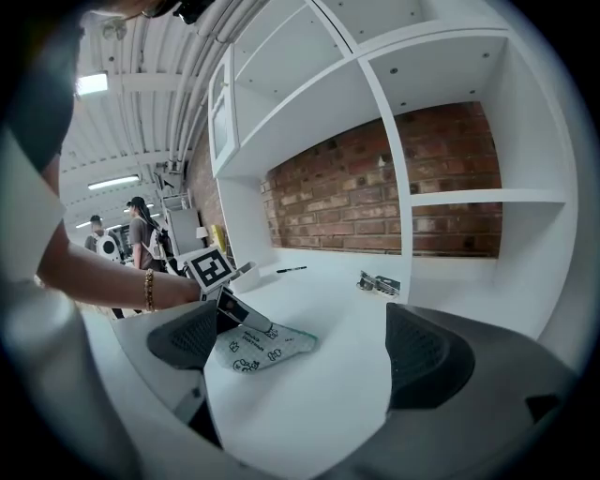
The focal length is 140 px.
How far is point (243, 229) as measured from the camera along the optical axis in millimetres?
717

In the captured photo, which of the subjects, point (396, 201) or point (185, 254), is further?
point (185, 254)

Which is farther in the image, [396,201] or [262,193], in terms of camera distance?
[262,193]

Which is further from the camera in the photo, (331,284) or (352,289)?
(331,284)

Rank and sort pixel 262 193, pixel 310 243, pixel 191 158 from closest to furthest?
pixel 310 243, pixel 262 193, pixel 191 158

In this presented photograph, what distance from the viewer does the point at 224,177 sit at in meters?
0.632

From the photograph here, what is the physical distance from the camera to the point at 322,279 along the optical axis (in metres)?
0.515

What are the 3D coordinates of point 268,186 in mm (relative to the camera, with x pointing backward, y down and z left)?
(-843, -322, 196)

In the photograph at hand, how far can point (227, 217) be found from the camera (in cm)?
65.5

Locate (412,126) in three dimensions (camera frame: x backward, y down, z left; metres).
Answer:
(-0.307, -0.358, -0.363)

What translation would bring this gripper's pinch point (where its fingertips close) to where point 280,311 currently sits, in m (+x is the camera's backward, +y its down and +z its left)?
(-0.264, 0.158, 0.047)

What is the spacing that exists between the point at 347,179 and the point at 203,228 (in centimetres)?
255.6

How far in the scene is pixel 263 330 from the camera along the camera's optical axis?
0.792 ft

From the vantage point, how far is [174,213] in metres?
2.061

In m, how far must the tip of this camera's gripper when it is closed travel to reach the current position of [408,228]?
0.183

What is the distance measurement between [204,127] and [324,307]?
254.6 cm

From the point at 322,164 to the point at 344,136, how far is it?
0.150 m

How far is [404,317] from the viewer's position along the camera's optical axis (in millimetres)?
54

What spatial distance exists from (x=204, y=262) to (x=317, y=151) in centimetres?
60.3

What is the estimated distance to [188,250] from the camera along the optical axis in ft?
7.284

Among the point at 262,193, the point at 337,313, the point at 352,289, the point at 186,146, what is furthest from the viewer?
the point at 186,146

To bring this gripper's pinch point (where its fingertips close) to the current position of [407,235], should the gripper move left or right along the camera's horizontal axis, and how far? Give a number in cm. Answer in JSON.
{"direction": "right", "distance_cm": 16.1}

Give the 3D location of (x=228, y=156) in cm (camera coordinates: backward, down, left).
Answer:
(-44.4, -29.9, 26.3)

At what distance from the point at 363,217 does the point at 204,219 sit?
259.7 centimetres

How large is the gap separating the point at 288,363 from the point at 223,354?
0.120 m

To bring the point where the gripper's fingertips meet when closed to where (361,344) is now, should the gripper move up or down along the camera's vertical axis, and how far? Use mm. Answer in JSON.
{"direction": "down", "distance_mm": 153}

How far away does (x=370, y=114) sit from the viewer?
0.303 m
